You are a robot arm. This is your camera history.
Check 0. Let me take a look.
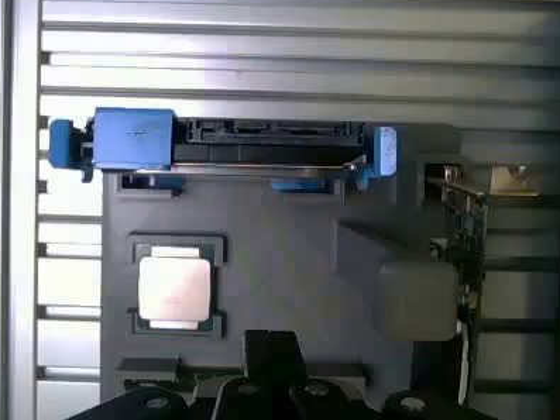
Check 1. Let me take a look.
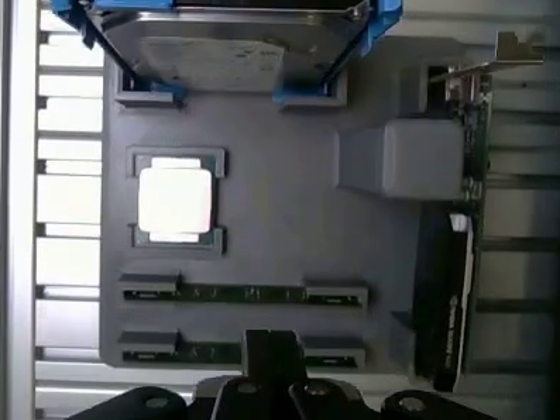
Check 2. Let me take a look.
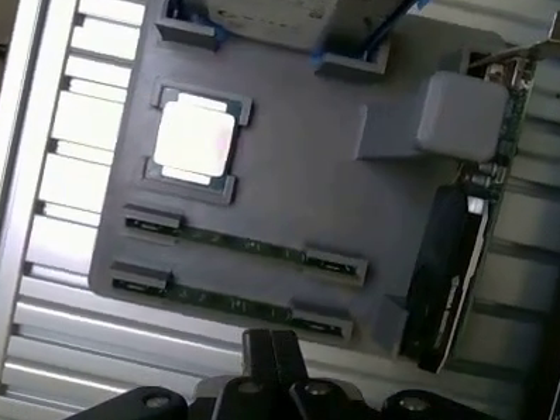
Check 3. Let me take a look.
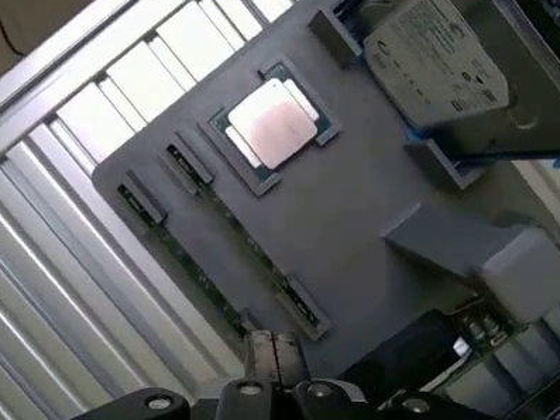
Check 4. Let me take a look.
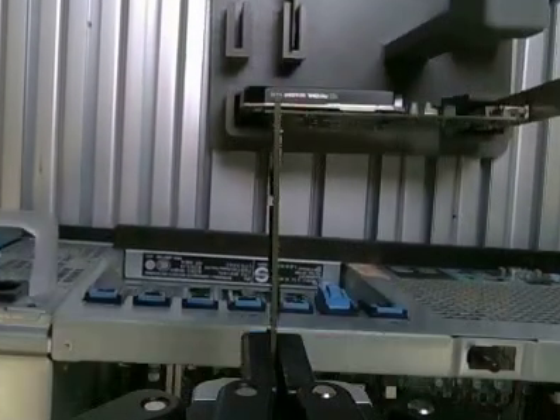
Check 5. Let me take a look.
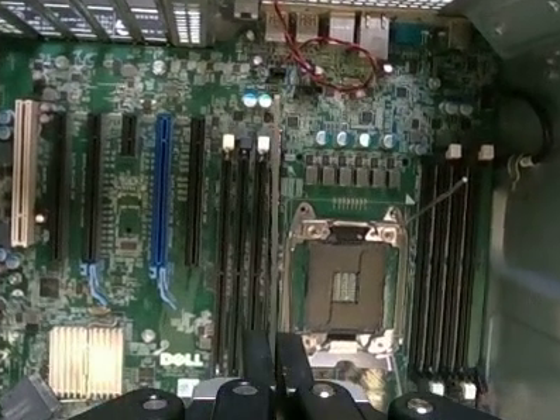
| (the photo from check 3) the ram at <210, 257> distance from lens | 0.34 m |
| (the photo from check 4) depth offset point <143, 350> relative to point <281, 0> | -0.15 m |
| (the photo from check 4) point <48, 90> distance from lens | 0.35 m |
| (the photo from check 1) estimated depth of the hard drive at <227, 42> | 0.21 m |
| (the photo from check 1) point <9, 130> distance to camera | 0.33 m |
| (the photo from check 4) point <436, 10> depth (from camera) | 0.38 m |
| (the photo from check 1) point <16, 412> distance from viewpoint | 0.34 m |
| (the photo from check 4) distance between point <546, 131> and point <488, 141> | 0.05 m |
